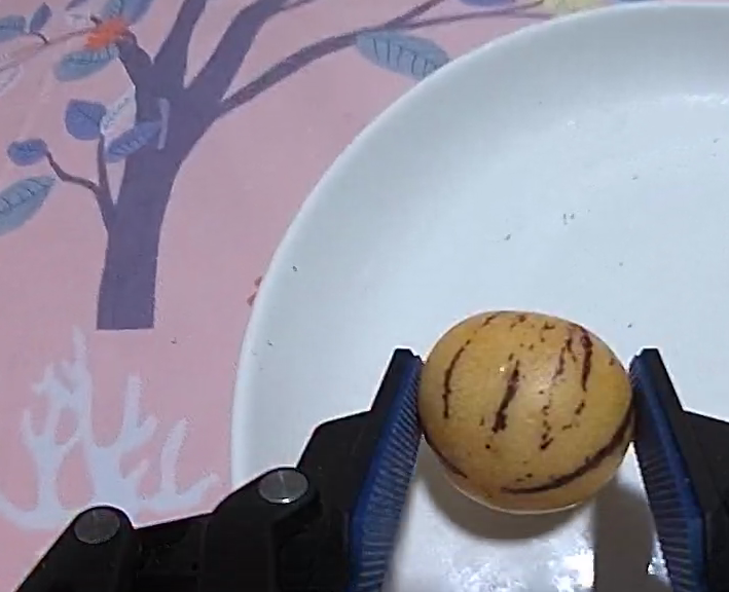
The z-distance from the camera to the round worktop @ (50, 359) is twenty centimetres.
The camera is separated from the spot at pixel (411, 520) by fourteen centimetres.
A string stretched from the spot at pixel (305, 488) to the round worktop @ (50, 359) would measure fifteen centimetres.
Judging by eye, the spot at pixel (57, 416) is nineteen centimetres from the camera.
Of the spot at pixel (610, 52) and the spot at pixel (45, 186), the camera is farther from the spot at pixel (45, 186).
The distance from the camera to the spot at pixel (305, 488) is eight centimetres.
Taking depth into account, the spot at pixel (610, 52) and the spot at pixel (45, 186) are twenty-two centimetres apart.
